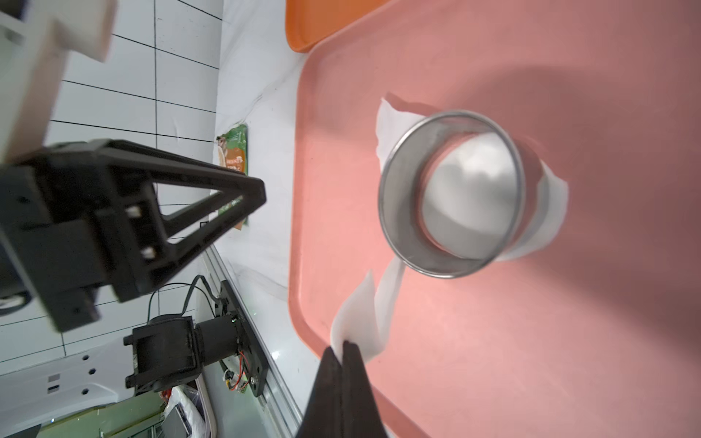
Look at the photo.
Judging by depth only, is the spot at (203, 324) nearer to the viewer than the spot at (512, 288)?
nope
Tell me how far it is between the spot at (512, 288) and the spot at (287, 253). Roughly is fine. Say it as you would aloud.
twenty-four centimetres
Estimate the true distance between the spot at (295, 249) and the spot at (366, 154). Roughly is fine. Say it as you would aloud.
thirteen centimetres
Camera distance of the spot at (295, 249)? Roughly is fine. Say it as you would aloud.
twenty-eight centimetres
What's nearer the camera in this picture, the spot at (287, 253) or the spot at (576, 28)?
the spot at (576, 28)
In terms of distance from the camera, does the spot at (477, 237) exceed the spot at (366, 154)?
nope
